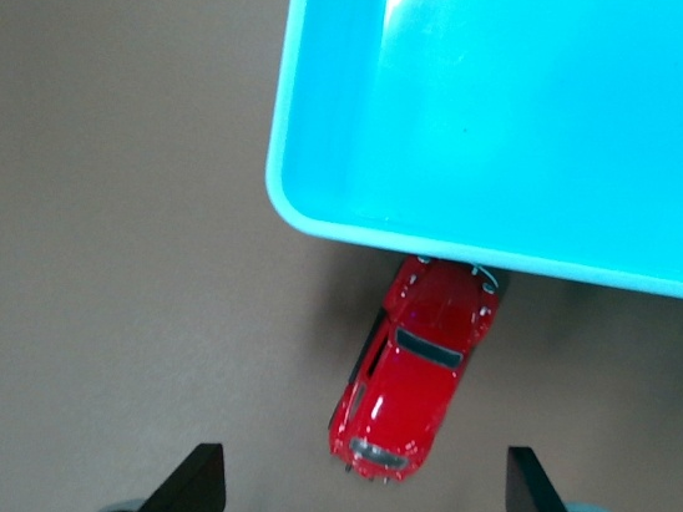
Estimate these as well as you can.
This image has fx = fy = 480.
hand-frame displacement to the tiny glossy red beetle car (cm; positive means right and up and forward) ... (1.8, 1.3, 4.1)
